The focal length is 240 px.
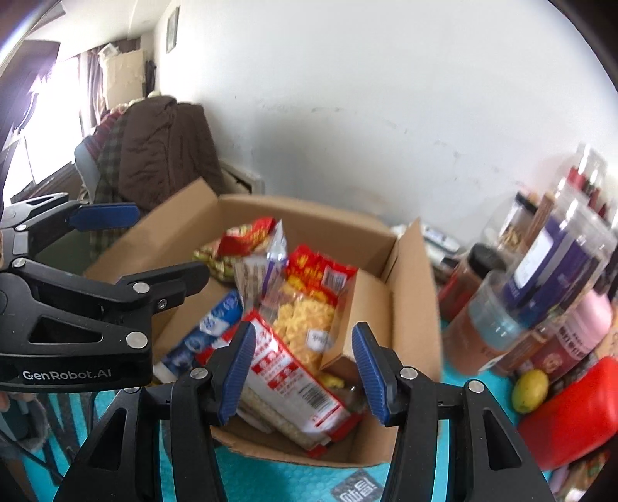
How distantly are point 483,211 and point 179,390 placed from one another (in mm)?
435

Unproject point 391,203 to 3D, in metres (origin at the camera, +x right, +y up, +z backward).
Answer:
(0.176, 0.123, -0.452)

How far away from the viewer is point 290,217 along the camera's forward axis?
0.286 metres

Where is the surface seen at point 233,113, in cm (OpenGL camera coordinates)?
(-27.4, 57.9, -75.4)

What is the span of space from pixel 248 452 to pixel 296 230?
246mm

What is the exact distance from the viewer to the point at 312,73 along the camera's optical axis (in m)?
0.434

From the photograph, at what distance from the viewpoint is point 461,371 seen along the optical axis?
0.685 ft

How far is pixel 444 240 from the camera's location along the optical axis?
352 millimetres

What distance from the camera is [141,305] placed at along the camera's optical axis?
72 mm

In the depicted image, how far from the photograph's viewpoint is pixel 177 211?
0.237 m

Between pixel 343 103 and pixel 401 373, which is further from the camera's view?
pixel 343 103

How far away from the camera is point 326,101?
450mm

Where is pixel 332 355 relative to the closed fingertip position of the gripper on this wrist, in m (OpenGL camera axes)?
(0.020, -0.032, -0.039)

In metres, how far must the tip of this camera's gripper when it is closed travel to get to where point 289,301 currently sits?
0.101

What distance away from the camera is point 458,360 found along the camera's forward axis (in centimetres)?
20.9

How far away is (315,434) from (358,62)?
585mm

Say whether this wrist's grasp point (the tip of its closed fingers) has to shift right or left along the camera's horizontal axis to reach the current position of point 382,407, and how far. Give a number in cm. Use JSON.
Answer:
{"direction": "right", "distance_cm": 2.6}

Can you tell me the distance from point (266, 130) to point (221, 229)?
19.56 inches

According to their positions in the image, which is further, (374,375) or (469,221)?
(469,221)

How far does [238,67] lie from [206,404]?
37.29 inches

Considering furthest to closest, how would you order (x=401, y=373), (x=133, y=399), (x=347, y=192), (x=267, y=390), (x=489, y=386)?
(x=347, y=192) → (x=489, y=386) → (x=267, y=390) → (x=401, y=373) → (x=133, y=399)

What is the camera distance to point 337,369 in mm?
172

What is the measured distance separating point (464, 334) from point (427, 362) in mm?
132

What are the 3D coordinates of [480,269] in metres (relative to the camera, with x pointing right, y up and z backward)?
(0.209, -0.007, -0.227)

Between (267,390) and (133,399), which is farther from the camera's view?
(267,390)

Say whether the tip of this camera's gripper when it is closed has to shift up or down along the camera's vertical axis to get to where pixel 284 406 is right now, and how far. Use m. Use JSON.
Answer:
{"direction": "down", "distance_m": 0.072}

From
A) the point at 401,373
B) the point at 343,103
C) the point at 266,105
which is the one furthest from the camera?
the point at 266,105
